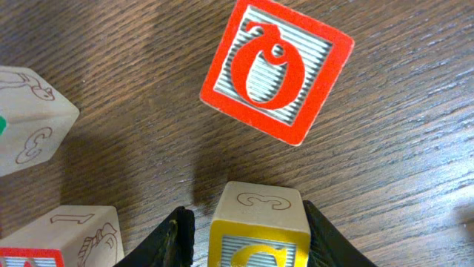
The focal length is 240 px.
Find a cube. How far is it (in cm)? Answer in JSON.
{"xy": [261, 233], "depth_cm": 7.0}
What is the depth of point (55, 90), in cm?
10.1
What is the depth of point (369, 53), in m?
0.085
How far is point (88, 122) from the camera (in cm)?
10.4
